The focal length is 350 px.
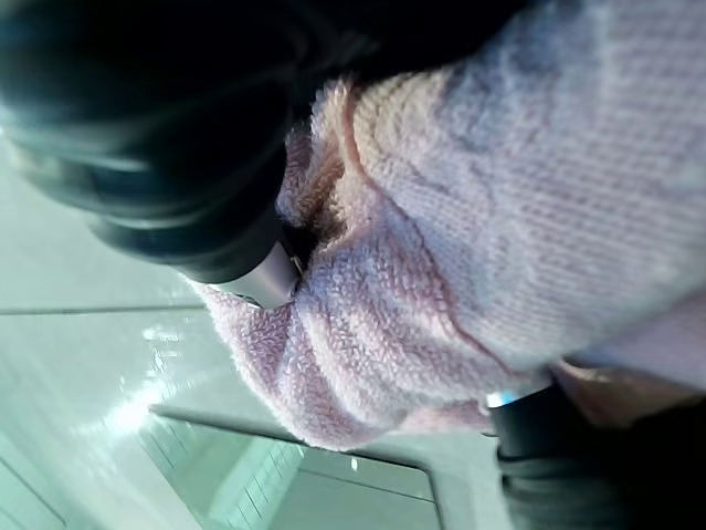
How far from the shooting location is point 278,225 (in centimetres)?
8.3

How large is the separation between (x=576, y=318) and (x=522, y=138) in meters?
0.05

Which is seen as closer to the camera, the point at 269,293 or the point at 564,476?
the point at 269,293

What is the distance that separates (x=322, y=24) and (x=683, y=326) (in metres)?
0.11

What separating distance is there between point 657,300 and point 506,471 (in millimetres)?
105

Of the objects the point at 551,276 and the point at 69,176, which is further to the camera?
the point at 551,276

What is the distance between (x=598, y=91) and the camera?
0.07 metres

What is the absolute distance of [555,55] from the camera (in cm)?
7.4

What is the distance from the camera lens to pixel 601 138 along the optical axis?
0.07 metres

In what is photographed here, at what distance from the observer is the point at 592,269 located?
0.268ft

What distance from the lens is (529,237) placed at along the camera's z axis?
3.24 inches

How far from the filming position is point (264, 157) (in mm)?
66

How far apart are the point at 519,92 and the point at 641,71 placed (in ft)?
0.07

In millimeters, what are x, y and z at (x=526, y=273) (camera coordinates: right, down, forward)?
(41, 2, 86)

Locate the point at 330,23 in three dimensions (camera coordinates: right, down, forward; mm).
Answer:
(-5, -49, 73)

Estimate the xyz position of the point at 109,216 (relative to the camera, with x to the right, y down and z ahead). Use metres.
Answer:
(-0.043, -0.008, 0.060)

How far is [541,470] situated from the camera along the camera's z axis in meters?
0.14

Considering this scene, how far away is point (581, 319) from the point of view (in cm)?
9.0

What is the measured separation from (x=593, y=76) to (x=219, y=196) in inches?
2.91

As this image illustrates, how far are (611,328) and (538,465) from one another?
0.08 m

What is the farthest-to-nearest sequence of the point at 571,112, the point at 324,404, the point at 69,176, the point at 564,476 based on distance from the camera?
the point at 564,476
the point at 324,404
the point at 571,112
the point at 69,176

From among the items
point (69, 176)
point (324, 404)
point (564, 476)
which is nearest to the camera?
point (69, 176)

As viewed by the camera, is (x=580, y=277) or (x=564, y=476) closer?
(x=580, y=277)
